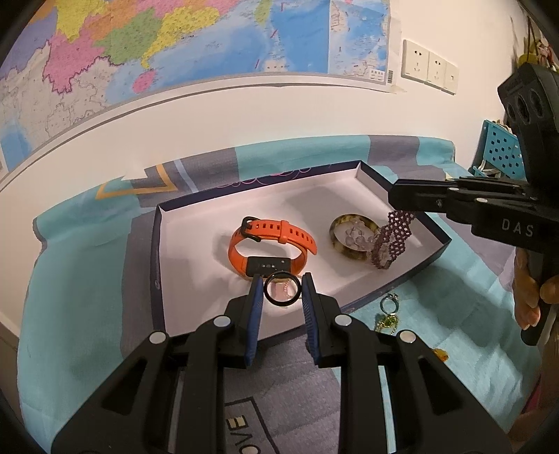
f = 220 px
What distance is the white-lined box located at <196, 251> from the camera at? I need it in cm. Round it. About 21cm from the camera.
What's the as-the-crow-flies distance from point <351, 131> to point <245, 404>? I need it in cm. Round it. roughly 43cm
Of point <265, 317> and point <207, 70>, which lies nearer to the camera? point <265, 317>
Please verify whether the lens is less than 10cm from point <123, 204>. no
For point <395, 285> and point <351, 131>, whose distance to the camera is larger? point <351, 131>
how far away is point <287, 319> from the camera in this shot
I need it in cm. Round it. The camera is 17cm from point <287, 319>.
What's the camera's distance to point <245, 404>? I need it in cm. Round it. Looks like 11cm.
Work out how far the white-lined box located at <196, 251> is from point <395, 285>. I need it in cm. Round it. Around 20cm.
